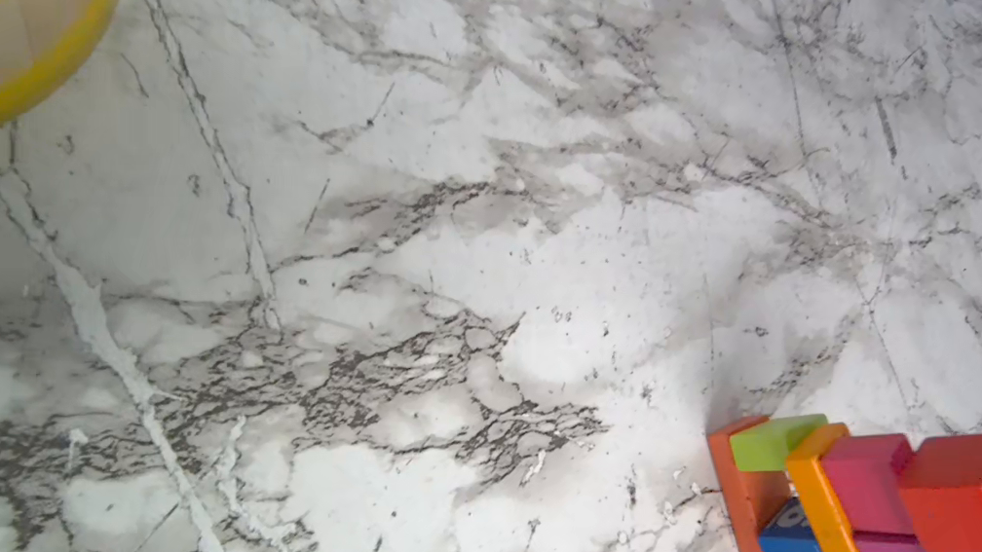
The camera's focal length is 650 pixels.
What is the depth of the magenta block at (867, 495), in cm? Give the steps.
Real size ≈ 3.4 cm
Opposite edges: (866, 435), (868, 531)
Size in the image = √((868 - 866)² + (531 - 435)²) = 96 px
Depth = focal length × real size / size in the image = 650 × 3.4 / 96 = 23.0 cm
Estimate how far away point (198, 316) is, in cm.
20.4
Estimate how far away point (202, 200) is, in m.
0.21
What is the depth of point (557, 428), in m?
0.26
